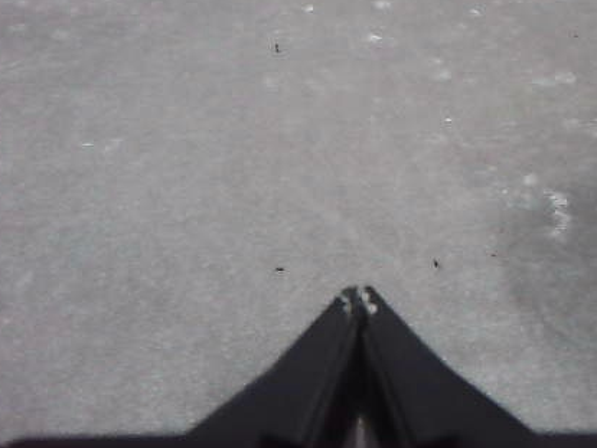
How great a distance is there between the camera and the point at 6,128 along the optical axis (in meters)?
0.423

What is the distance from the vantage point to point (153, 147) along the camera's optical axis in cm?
39.7

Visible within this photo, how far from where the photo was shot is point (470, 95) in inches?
16.90

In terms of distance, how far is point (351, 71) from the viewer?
466mm

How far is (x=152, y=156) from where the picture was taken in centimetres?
39.0

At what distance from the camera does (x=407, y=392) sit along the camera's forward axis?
0.089 metres

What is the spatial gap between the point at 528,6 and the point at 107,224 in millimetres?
407

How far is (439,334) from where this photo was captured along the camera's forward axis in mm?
272

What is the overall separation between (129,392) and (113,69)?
0.954 ft

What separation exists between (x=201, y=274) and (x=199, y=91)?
7.18 inches

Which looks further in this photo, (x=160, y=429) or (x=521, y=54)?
(x=521, y=54)

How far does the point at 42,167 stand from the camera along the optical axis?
1.267 ft

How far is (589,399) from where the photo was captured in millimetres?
243

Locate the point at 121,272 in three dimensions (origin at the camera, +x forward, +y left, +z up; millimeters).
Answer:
(314, 81, -22)

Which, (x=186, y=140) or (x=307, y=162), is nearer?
(x=307, y=162)

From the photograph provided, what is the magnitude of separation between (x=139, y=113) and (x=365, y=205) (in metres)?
0.175

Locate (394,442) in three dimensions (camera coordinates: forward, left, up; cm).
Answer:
(8.8, -1.3, -2.9)

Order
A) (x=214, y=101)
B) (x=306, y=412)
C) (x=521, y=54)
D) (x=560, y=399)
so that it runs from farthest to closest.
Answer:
(x=521, y=54)
(x=214, y=101)
(x=560, y=399)
(x=306, y=412)

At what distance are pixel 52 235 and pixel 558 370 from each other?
244mm

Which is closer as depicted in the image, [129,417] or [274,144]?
[129,417]

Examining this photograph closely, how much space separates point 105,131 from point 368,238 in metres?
0.189

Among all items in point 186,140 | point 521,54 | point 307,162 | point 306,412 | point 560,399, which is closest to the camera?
point 306,412

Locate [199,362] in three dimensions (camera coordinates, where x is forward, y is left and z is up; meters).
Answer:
(0.270, 0.039, -0.055)
